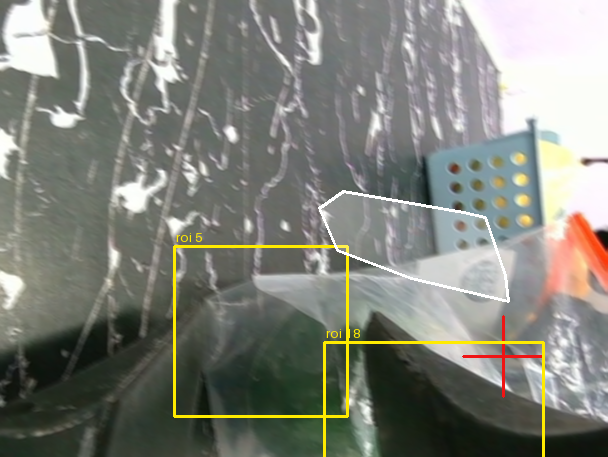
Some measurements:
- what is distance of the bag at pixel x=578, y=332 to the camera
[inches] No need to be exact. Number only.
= 10
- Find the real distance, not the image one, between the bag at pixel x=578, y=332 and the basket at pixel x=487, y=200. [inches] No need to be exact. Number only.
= 6
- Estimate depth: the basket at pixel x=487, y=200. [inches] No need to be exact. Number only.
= 15
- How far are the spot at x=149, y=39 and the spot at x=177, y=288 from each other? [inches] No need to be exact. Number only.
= 3
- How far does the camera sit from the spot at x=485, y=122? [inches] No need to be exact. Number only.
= 25
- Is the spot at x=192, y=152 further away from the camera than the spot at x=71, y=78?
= yes
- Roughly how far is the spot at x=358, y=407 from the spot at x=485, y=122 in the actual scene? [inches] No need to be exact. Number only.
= 22
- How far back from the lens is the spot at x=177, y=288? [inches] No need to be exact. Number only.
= 6
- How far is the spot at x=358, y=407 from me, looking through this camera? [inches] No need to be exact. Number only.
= 6
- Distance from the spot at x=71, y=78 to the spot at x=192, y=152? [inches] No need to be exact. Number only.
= 2
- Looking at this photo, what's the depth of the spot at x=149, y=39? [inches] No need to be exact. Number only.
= 6
